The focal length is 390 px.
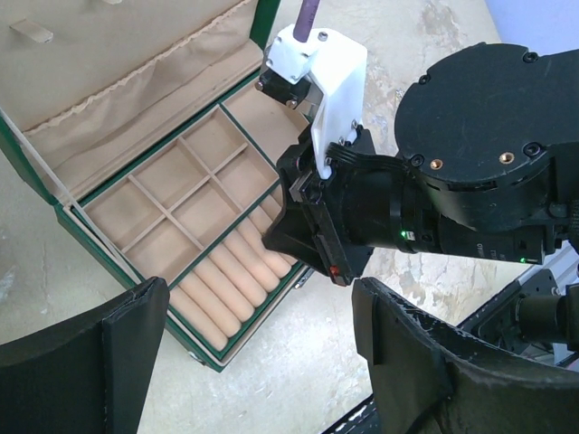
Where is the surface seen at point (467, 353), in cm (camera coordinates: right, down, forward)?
(3.6, 2.8, 7.8)

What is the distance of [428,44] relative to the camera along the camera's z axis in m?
0.574

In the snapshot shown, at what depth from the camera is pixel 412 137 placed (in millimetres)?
140

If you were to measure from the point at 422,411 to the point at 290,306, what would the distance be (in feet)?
1.041

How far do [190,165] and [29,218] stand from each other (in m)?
0.132

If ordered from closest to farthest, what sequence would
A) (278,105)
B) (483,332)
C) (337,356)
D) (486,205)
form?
1. (486,205)
2. (278,105)
3. (337,356)
4. (483,332)

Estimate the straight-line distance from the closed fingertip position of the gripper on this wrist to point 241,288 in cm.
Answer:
17.7

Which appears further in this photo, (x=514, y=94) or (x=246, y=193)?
(x=246, y=193)

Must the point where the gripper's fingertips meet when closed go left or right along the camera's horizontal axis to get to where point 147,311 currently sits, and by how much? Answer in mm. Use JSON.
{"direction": "left", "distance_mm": 36}

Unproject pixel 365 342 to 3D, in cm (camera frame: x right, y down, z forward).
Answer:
(2.7, 4.4, 13.8)

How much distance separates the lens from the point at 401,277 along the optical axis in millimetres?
472

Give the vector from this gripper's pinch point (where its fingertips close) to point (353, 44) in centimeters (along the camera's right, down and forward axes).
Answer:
(4.2, -11.6, 5.5)

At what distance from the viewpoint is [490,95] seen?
13.0cm

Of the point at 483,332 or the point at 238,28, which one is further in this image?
the point at 483,332

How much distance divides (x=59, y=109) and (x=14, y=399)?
212mm

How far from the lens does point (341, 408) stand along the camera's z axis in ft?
1.326

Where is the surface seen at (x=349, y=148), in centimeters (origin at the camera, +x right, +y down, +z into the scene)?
(3.5, -4.0, 23.1)

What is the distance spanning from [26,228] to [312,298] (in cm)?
26.7

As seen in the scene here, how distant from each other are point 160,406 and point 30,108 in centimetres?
25.0

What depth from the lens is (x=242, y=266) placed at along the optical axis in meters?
0.323

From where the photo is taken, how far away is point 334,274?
268mm

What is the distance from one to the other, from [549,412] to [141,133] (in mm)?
302

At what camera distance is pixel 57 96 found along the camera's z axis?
21.8cm

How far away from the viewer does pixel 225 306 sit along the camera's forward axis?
0.311 meters

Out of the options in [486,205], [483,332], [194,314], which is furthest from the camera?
[483,332]

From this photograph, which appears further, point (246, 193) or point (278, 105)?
point (278, 105)

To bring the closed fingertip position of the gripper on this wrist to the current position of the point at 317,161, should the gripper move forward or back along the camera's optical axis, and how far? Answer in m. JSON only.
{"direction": "forward", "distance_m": 0.072}
